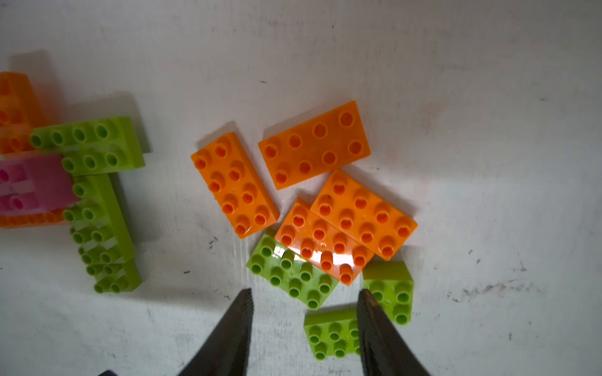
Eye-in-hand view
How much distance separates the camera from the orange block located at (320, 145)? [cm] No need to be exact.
The orange block located at (320, 145) sits about 13 centimetres away.
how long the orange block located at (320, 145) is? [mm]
It comes to about 64 millimetres.
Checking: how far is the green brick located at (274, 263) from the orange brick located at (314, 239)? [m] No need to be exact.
My estimate is 0.04 metres.
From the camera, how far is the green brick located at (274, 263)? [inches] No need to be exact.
It's 6 inches away.
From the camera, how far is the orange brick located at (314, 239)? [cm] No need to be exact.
About 15 centimetres.
